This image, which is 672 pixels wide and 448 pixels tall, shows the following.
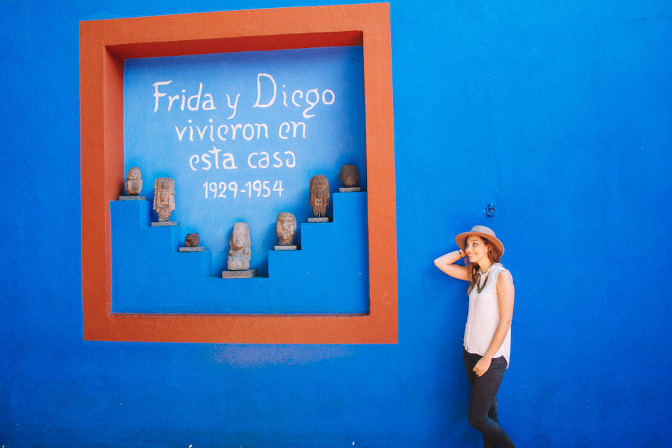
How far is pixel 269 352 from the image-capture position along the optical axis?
2.98 metres

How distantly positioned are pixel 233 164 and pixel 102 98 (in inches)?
47.3

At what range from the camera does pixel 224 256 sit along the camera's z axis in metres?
3.31

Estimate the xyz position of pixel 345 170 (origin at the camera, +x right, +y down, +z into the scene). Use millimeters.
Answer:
(80, -453, 3066)

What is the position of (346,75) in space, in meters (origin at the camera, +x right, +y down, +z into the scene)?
(0.09, -1.32, 3.22)

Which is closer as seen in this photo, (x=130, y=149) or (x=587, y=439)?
(x=587, y=439)

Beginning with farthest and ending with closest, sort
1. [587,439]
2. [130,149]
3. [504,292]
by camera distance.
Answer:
[130,149], [587,439], [504,292]

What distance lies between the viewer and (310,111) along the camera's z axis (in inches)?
128

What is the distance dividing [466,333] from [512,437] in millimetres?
1098

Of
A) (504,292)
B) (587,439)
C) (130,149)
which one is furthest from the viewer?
(130,149)

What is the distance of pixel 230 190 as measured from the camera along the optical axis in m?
3.32

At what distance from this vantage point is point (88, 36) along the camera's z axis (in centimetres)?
310

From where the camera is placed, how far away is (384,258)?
2873mm

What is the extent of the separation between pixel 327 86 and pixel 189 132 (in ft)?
4.37

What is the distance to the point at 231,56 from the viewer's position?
130 inches

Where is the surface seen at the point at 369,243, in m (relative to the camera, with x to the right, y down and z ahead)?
(0.26, 0.16, 2.88)

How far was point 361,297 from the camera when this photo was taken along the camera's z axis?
9.77ft

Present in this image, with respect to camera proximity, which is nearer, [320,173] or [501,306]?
[501,306]

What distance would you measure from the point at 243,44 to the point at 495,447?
368 centimetres

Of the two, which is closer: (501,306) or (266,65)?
(501,306)

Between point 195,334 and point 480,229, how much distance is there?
235cm

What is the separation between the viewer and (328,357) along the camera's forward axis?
2.94 meters

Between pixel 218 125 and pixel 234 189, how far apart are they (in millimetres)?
607
